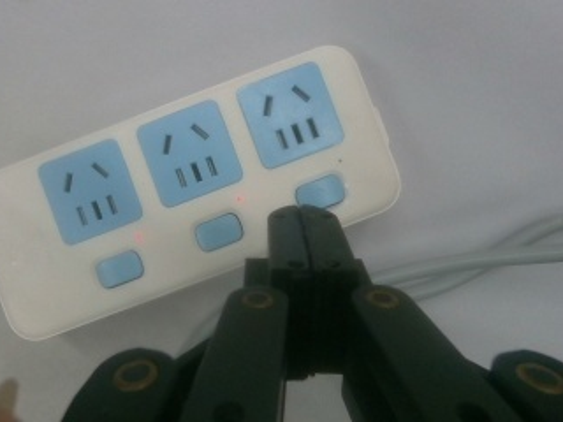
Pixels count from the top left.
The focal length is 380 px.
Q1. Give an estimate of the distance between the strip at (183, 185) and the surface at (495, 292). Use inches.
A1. I get 5.9in.

